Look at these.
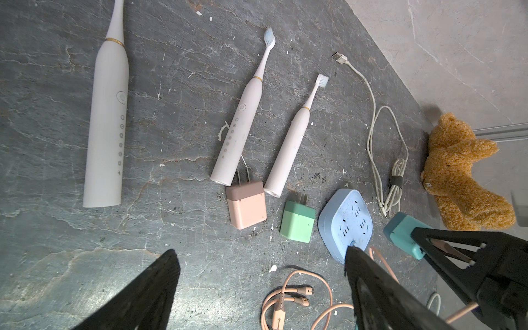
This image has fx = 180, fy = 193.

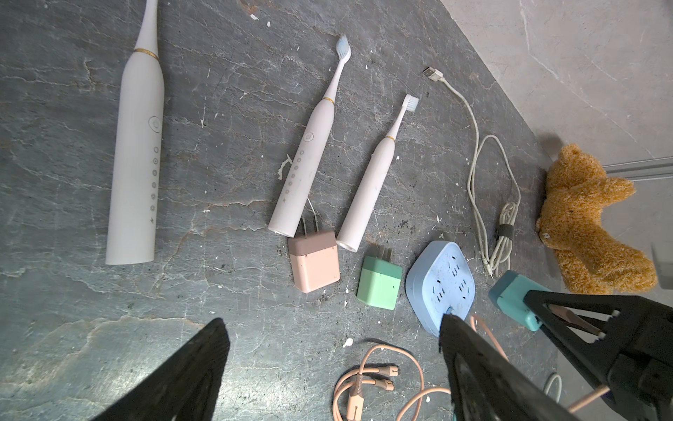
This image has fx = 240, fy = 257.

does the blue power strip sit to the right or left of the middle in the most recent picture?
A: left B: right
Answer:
B
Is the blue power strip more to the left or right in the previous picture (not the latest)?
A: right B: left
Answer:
A
